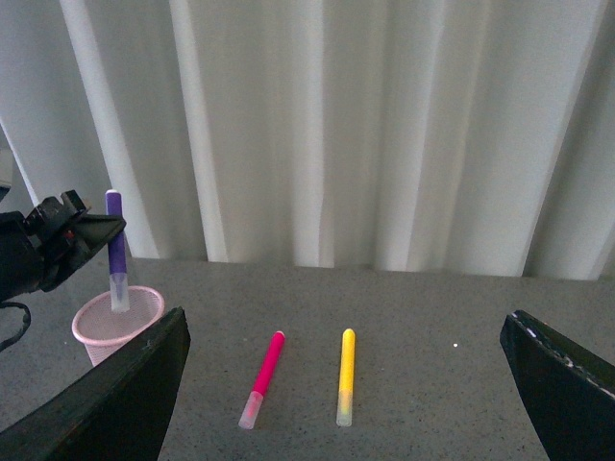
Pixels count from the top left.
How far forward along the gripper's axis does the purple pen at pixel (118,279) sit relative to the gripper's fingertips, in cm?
Approx. 23.4 centimeters.
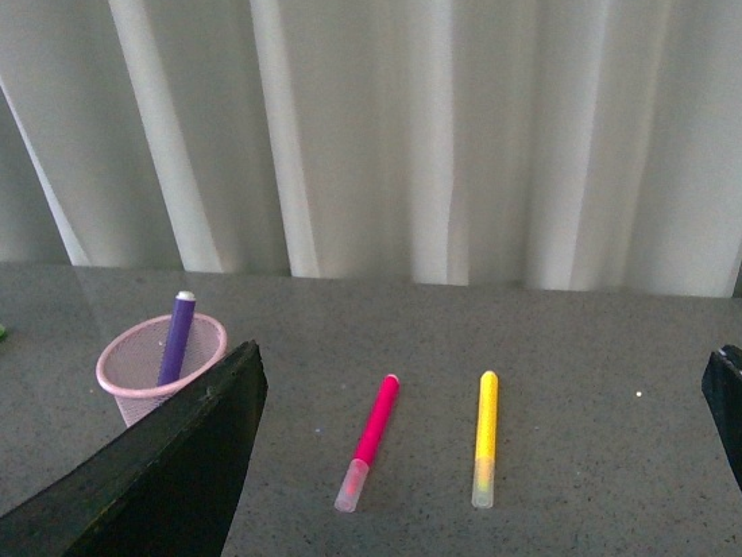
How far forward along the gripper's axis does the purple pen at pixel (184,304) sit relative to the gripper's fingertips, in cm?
Approx. 22.6 centimeters.
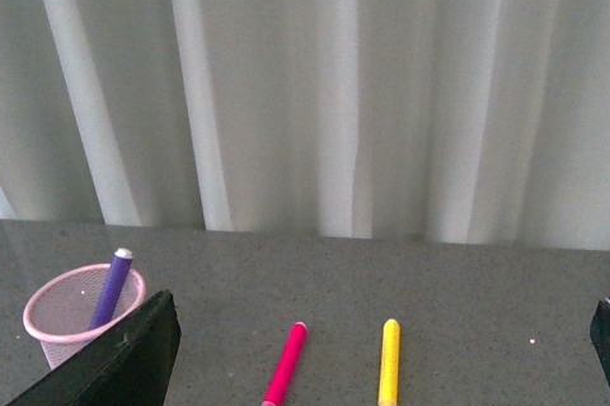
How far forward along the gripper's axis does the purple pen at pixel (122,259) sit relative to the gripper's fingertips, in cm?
Approx. 23.5 centimeters.
